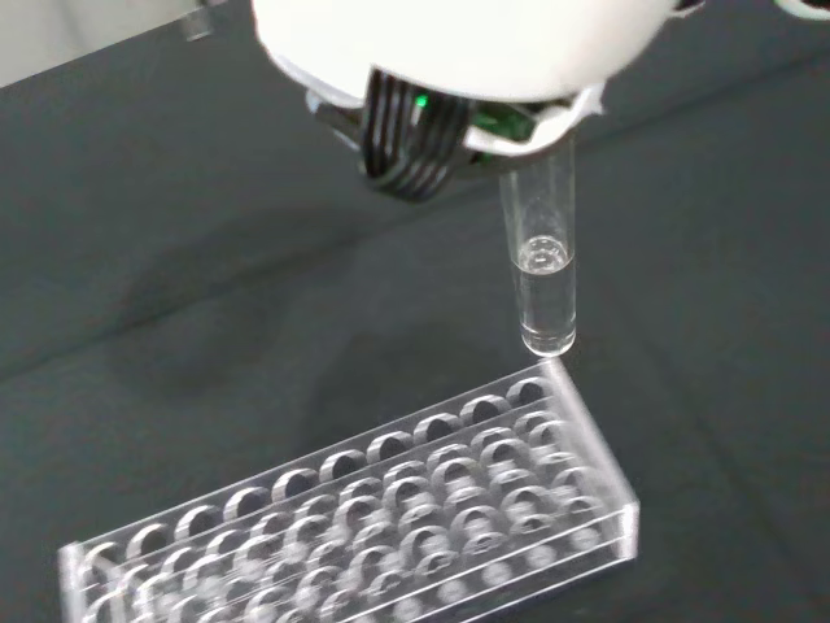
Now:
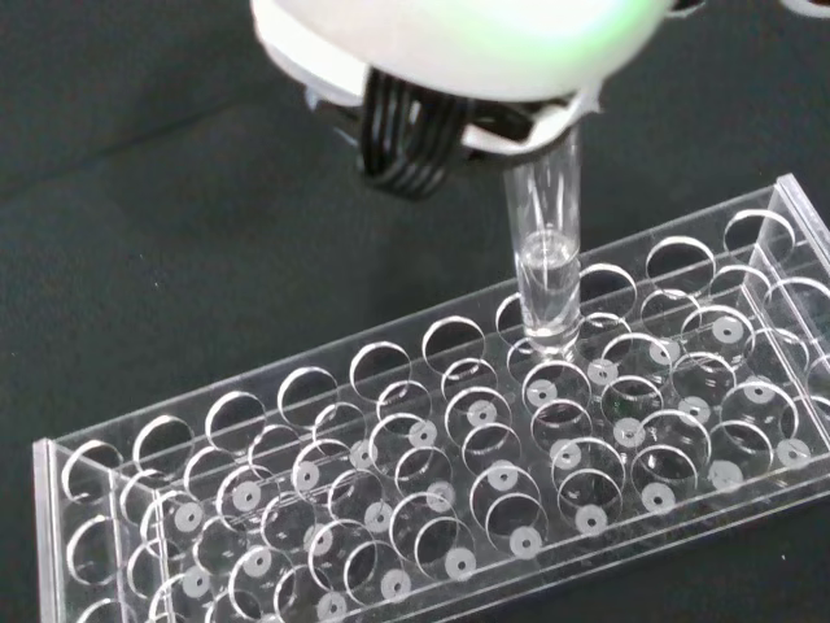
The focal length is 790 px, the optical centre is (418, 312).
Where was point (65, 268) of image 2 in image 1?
[70, 424]
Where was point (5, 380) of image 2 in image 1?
[26, 512]
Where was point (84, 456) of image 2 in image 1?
[98, 554]
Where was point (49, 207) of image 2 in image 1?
[58, 378]
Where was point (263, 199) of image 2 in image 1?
[220, 365]
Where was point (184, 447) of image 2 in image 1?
[164, 548]
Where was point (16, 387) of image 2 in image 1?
[34, 517]
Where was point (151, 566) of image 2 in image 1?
out of view
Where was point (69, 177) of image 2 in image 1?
[73, 355]
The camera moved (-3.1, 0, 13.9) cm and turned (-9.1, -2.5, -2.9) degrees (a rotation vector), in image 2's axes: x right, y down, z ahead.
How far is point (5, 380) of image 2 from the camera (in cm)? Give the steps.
Match in image 1: (26, 512)
Lens distortion: small
With the camera's turn undone = (26, 512) rotated by (9.1, 2.5, 2.9) degrees = (71, 362)
Disparity in x = 71 - 5 = 66 px
Pixels from centre = 71 - 418 = -347 px
Depth = (focal length * move right - pixels from centre * move ahead) / disparity = (790 * (-3.1) - (-347) * 13.9) / 66 = (-2449 - (-4823.3)) / 66 = 2374.3 / 66 = 36.0 cm
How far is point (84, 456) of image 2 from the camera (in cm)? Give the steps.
Match in image 1: (98, 554)
Lens distortion: small
With the camera's turn undone = (98, 554) rotated by (9.1, 2.5, 2.9) degrees = (139, 405)
Disparity in x = 139 - 84 = 55 px
Pixels from centre = 139 - 418 = -279 px
Depth = (focal length * move right - pixels from centre * move ahead) / disparity = (790 * (-3.1) - (-279) * 13.9) / 55 = (-2449 - (-3878.1)) / 55 = 1429.1 / 55 = 26.0 cm
